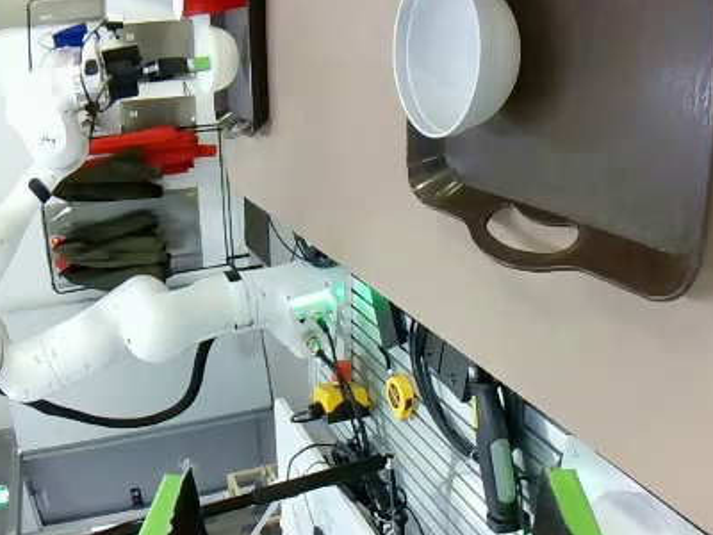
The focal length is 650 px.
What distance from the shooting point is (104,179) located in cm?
421.9

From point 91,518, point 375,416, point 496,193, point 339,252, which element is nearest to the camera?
point 496,193

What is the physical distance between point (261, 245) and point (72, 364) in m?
3.70

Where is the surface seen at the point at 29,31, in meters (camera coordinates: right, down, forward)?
(-2.173, -1.612, 3.740)

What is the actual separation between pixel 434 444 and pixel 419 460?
6.4cm

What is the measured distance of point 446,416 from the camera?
87.3 cm

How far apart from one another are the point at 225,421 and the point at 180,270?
1.47m

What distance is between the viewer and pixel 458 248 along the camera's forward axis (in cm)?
51.4

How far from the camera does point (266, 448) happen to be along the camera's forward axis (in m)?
5.50

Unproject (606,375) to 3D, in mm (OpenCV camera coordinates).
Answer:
(154, 64, 371)

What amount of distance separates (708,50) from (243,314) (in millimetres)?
951

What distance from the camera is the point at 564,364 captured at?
408mm

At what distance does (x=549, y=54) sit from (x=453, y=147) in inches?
5.30

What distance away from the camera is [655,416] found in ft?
1.10

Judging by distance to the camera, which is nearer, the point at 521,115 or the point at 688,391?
the point at 688,391

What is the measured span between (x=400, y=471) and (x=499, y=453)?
1.281ft

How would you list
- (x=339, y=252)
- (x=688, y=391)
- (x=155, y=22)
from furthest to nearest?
(x=155, y=22)
(x=339, y=252)
(x=688, y=391)

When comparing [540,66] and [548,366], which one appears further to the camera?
[548,366]

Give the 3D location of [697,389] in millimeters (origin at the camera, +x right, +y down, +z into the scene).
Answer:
(181, 62, 304)

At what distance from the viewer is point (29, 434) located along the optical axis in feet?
15.55

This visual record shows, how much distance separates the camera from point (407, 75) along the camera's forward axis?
1.477ft

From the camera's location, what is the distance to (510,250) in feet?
1.30

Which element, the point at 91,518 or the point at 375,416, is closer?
the point at 375,416
